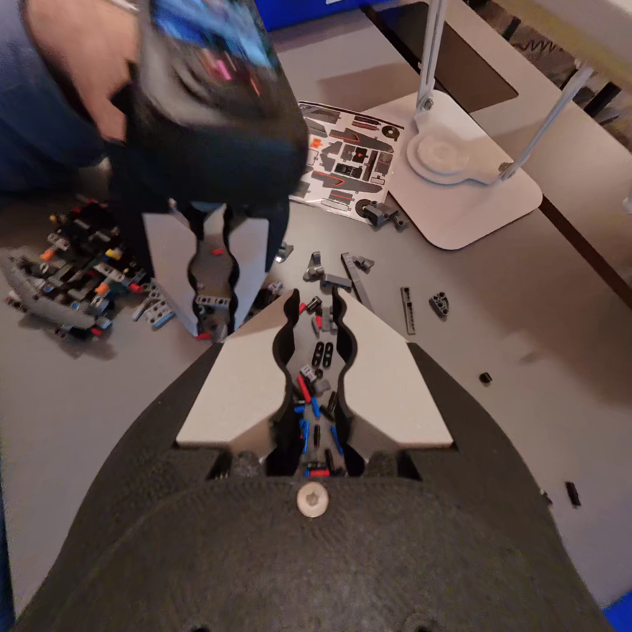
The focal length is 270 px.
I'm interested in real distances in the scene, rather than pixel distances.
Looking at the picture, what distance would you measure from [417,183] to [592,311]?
0.749ft

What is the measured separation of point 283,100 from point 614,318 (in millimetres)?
377

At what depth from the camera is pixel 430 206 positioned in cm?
30.6

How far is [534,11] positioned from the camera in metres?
0.169

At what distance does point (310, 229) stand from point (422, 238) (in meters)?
0.125

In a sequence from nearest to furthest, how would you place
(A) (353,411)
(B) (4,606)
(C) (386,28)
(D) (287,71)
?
(A) (353,411)
(B) (4,606)
(D) (287,71)
(C) (386,28)

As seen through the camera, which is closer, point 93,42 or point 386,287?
point 93,42

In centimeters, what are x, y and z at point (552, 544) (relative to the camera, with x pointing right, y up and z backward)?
(4.2, -4.1, -4.7)

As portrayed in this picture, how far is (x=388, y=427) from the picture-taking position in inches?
2.62

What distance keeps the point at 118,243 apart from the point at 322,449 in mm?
253

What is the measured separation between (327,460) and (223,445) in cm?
18.0

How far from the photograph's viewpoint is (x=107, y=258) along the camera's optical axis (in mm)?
232

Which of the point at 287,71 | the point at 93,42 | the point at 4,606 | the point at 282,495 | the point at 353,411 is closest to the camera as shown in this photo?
the point at 282,495

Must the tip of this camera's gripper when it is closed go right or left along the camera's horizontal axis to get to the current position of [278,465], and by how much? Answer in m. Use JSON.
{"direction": "left", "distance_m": 0.031}

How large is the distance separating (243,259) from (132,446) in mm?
136

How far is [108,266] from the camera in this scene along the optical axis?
23.8 centimetres

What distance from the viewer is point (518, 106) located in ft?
1.223

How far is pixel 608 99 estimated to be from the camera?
1222 millimetres

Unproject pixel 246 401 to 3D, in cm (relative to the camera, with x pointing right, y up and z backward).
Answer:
(-1.9, -2.3, -7.3)

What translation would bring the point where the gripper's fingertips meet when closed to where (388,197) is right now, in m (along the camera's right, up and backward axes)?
(0.085, 0.124, -0.160)

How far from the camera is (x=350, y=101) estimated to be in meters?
0.362

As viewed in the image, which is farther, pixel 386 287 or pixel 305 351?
pixel 386 287

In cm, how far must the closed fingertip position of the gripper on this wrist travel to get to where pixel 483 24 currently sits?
60.9

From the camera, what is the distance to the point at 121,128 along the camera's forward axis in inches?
5.02

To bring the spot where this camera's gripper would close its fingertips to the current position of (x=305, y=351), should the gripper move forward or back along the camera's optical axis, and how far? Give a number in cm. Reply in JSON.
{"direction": "forward", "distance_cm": 9.7}

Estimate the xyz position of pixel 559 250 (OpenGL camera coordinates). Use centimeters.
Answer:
(27.2, 7.3, -29.6)

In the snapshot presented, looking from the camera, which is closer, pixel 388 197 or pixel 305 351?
pixel 305 351
